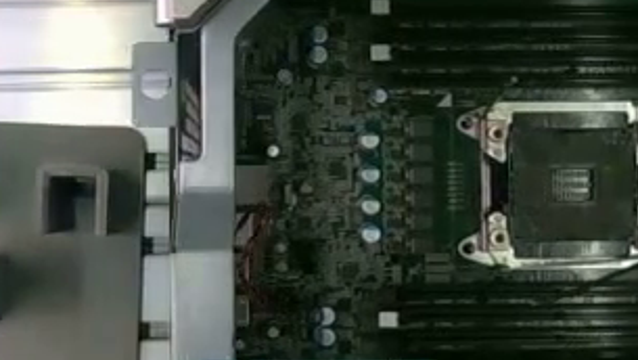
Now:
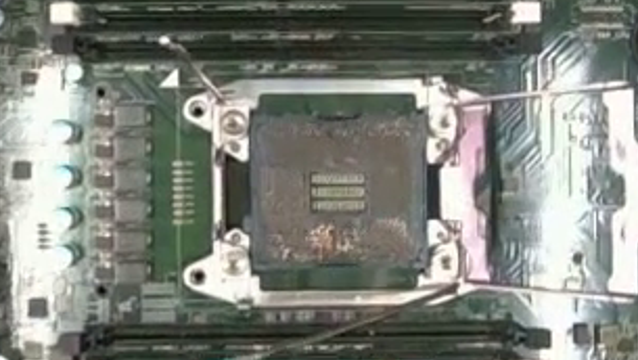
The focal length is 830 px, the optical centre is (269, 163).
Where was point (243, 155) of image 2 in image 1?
[502, 158]
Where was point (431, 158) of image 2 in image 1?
out of view
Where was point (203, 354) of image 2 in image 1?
[470, 306]
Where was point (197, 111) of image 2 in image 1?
[466, 125]
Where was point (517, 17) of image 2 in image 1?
out of view
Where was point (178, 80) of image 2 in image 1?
[451, 102]
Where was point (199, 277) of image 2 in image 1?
[469, 248]
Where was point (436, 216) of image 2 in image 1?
out of view
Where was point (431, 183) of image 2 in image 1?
out of view
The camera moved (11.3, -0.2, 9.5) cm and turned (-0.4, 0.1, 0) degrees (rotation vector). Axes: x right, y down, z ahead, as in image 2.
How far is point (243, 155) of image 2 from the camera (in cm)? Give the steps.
Same point in image 1: (502, 158)
Lens distortion: small
Without the rotation = (502, 158) rotated by (0.4, -0.1, 0) degrees = (500, 152)
Parallax in x = 500 − 243 = 257 px
Pixels from centre = 500 − 269 = 231 px
Depth = (focal length × move right − pixels from centre × move ahead) / parallax = (830 × 11.3 − 231 × 9.5) / 257 = (9379 − 2194.5) / 257 = 7184.5 / 257 = 28.0 cm
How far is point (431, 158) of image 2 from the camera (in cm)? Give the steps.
Same point in image 1: out of view, so can't triangulate
Estimated depth ≈ 27.9 cm
